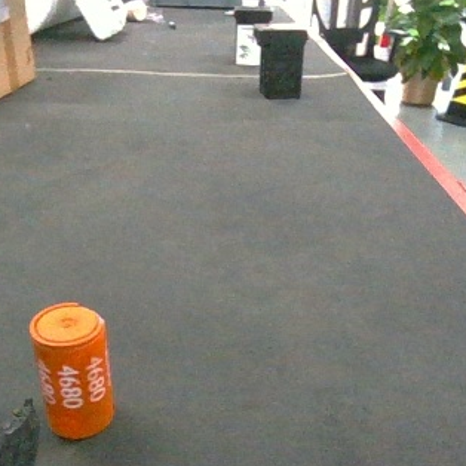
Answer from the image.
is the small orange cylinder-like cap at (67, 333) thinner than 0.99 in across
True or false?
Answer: false
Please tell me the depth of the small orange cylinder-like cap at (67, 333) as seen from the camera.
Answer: That's 0.361 m.
